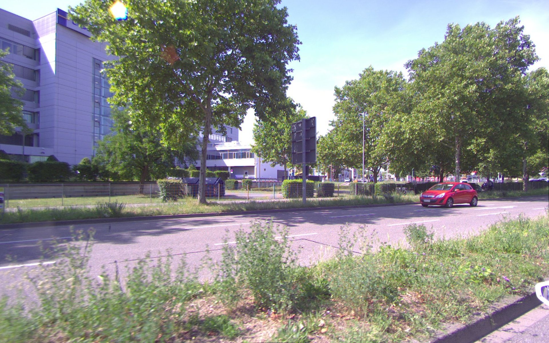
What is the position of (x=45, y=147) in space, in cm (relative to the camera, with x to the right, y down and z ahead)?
(-3860, -426, 4709)

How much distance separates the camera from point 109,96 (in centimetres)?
1344

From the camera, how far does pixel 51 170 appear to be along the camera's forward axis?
25876mm

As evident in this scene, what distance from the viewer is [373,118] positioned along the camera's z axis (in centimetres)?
3067

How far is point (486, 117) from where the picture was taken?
23.9 meters

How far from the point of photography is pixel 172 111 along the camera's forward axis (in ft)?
54.4

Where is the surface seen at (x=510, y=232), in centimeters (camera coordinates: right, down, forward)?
(456, 111, 549)

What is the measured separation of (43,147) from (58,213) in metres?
47.8

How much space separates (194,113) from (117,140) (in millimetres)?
14106

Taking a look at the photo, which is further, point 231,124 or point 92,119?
point 92,119

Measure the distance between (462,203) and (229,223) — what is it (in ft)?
53.9

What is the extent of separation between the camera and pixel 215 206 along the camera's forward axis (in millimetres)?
13151

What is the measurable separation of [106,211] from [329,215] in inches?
342

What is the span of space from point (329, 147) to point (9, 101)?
3366 cm

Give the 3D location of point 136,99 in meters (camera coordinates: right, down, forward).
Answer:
(-6.72, -3.39, 13.50)

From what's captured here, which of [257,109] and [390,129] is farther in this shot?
[390,129]

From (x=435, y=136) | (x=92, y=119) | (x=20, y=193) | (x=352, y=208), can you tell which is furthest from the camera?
(x=92, y=119)

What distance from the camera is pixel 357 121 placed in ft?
107

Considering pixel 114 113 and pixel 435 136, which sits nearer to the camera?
pixel 114 113

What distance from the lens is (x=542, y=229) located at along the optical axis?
6.15 m

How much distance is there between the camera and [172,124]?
16.9m

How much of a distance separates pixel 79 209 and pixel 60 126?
49.9 metres

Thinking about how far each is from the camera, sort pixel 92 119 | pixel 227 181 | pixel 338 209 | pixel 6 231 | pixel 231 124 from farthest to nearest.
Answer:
pixel 92 119 > pixel 227 181 > pixel 231 124 > pixel 338 209 > pixel 6 231
